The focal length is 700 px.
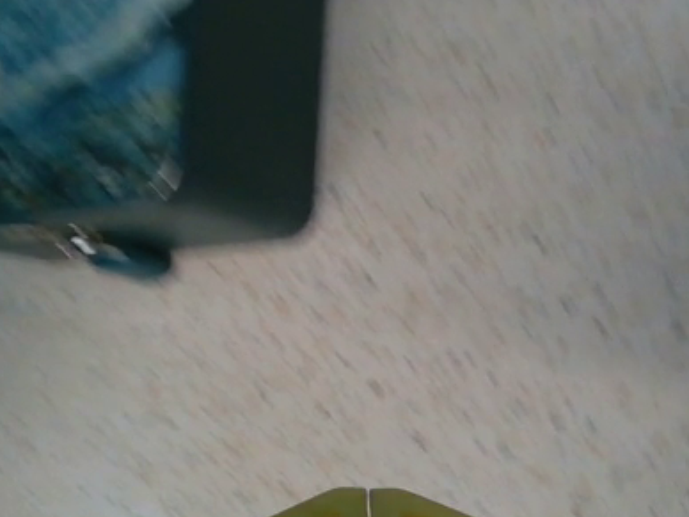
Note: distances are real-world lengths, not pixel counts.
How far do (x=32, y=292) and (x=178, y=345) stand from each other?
0.110m

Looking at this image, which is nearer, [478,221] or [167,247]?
[478,221]

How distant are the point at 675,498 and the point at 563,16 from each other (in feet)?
0.496

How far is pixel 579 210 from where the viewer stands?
211mm

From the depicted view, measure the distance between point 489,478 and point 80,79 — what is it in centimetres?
18.6

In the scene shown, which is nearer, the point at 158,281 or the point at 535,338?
the point at 535,338

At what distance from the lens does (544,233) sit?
21.6cm

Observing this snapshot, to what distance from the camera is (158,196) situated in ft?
0.680

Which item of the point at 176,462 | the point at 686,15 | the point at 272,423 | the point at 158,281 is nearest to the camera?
the point at 686,15

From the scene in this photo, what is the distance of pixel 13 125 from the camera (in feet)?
0.831

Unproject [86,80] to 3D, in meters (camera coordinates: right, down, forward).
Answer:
(-0.086, -0.059, 0.233)

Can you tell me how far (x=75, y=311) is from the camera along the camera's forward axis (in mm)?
333

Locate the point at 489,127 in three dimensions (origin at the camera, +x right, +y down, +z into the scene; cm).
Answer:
(4.9, -4.4, 23.3)

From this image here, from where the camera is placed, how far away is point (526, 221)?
220 millimetres

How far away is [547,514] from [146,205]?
0.496 ft

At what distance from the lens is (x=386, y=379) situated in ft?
0.777

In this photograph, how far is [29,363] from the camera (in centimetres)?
34.6

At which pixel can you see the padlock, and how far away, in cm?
(119, 254), 27.9 cm
